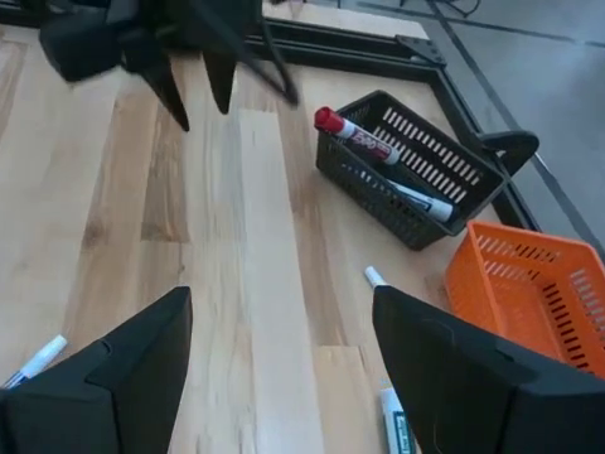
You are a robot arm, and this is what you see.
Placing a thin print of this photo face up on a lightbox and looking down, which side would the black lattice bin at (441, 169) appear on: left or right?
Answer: right
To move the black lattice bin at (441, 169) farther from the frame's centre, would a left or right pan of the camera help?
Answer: left
